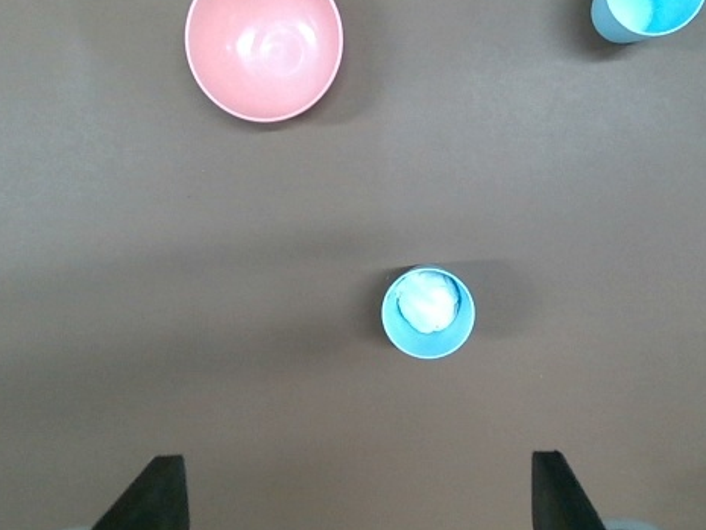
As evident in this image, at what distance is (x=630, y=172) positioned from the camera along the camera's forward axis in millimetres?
516

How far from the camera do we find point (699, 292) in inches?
20.67

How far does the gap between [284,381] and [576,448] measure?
296mm

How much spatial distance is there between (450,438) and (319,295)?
7.58 inches

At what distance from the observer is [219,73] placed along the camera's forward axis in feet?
1.705

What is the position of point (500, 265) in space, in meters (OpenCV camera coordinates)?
(0.140, 0.000, 0.547)

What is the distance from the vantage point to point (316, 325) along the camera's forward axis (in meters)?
0.582

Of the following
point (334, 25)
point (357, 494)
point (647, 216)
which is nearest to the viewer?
point (334, 25)

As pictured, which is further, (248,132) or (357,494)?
(357,494)

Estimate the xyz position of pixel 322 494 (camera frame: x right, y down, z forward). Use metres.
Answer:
(-0.030, 0.235, 0.612)

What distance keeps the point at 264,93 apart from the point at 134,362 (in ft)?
0.986

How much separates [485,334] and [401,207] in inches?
5.78

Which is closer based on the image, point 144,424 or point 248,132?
point 248,132

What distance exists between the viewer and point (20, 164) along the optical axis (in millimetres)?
594

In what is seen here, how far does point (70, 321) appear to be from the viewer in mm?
615

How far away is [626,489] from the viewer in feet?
1.864

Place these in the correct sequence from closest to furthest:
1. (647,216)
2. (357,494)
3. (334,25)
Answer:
(334,25), (647,216), (357,494)

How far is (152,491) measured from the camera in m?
0.135

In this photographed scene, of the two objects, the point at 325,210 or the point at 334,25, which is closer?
the point at 334,25

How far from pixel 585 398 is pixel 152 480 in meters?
0.506

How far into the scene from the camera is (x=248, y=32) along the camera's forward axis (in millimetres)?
526

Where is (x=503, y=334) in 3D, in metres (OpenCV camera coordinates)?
(0.145, 0.067, 0.559)

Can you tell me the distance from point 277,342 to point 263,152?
185mm
